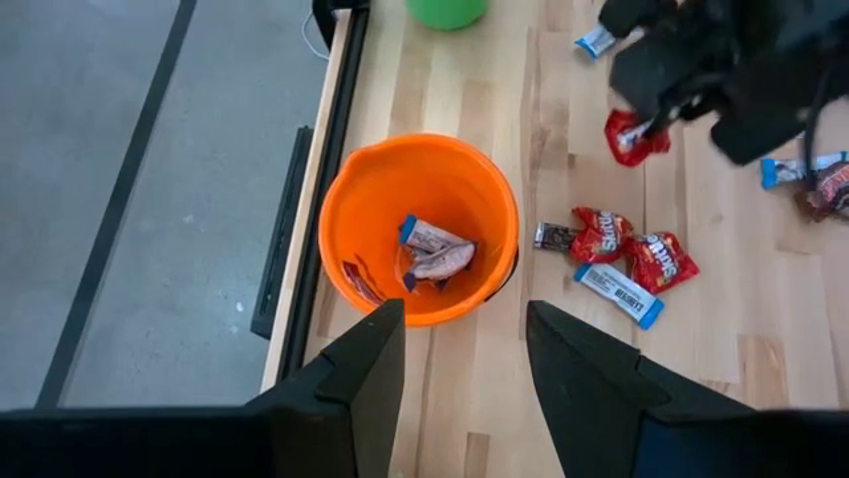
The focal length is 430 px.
> If you counted objects on each side of the photo's vertical midline, which side's count, right or left, would leave out the red candy packet near (x=661, y=266)?
[1] right [2] left
[2] left
> Where would you grab the red candy packet near (x=661, y=266), its right or left side, to pull it in toward the middle of the image?
[1] left [2] right
[1] left
